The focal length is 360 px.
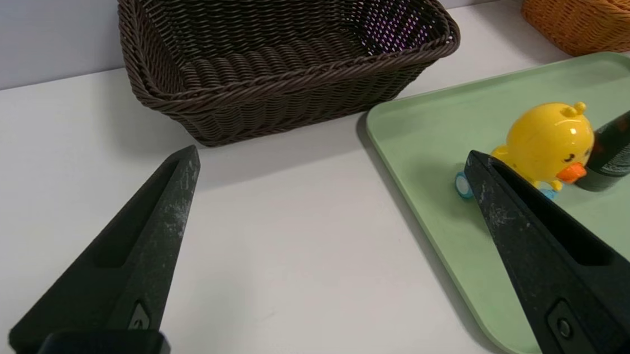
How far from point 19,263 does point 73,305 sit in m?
0.310

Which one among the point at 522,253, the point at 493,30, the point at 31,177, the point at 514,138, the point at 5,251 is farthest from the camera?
the point at 493,30

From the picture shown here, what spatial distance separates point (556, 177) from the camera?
0.263 meters

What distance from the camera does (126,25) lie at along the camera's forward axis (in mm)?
310

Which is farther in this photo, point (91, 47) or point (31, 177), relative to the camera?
point (91, 47)

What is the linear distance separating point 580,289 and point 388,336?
22.6cm

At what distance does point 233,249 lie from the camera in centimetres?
31.0

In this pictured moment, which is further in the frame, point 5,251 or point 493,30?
point 493,30

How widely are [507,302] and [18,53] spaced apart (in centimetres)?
54.7

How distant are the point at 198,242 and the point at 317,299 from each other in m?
0.114

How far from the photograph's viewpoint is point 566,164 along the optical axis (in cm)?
25.3

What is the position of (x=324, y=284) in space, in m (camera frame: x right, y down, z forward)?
(0.007, 0.088, 0.297)

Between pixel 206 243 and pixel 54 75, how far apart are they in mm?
302

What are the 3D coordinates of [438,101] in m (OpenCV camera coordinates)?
(0.144, -0.089, 0.422)

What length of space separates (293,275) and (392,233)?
0.096 meters

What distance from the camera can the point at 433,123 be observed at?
402mm

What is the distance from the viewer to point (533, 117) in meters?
0.261

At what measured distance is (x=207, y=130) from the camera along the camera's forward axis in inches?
13.00

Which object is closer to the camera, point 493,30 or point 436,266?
point 436,266

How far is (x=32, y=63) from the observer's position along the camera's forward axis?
395 millimetres

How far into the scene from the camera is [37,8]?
35.5cm

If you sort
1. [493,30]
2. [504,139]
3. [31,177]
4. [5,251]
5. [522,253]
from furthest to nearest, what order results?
[493,30], [504,139], [31,177], [5,251], [522,253]

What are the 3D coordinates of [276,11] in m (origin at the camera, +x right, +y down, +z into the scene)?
(-0.047, -0.201, 0.431)
